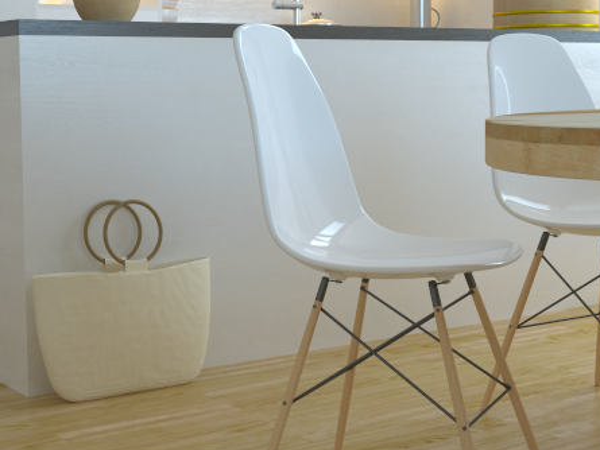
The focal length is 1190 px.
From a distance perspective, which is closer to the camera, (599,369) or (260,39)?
(260,39)

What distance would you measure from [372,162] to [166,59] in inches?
30.2

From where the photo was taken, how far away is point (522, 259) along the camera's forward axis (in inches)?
158

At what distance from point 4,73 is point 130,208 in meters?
0.47

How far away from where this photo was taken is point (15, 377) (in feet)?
10.1

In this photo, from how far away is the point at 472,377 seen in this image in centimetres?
320

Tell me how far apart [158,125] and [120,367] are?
645mm

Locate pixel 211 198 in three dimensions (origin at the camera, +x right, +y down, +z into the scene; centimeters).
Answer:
(-24, -7, 327)

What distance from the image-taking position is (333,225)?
2.38 metres

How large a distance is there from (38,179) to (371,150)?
1.07 m

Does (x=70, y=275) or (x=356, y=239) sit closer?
(x=356, y=239)

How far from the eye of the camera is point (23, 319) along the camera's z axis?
9.84ft

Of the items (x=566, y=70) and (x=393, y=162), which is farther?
(x=393, y=162)

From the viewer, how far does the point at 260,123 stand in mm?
2161

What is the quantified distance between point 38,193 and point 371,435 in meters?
1.02

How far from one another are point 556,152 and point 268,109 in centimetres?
80

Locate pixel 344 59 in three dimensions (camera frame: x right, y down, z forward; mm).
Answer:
(130, -486, 3497)

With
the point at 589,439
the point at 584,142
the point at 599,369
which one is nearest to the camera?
the point at 584,142

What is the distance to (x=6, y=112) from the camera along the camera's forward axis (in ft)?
9.85

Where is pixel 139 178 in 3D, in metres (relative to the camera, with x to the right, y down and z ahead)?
(-0.42, -0.12, 3.14)

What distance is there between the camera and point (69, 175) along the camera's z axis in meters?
3.02

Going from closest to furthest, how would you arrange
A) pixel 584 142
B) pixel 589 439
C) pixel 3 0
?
pixel 584 142, pixel 589 439, pixel 3 0

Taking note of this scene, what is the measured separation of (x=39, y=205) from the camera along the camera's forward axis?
298cm
